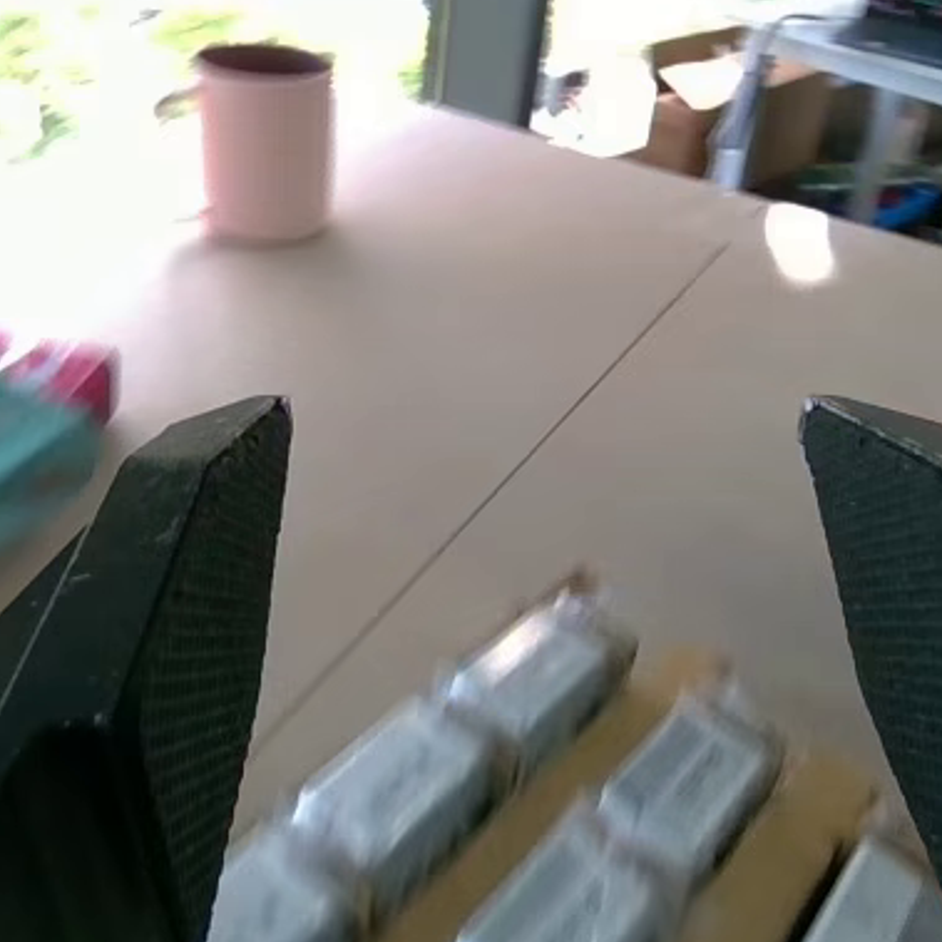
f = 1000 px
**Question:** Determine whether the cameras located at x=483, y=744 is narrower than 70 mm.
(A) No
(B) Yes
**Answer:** B

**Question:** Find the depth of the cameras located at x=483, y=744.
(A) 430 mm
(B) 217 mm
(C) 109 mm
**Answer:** B

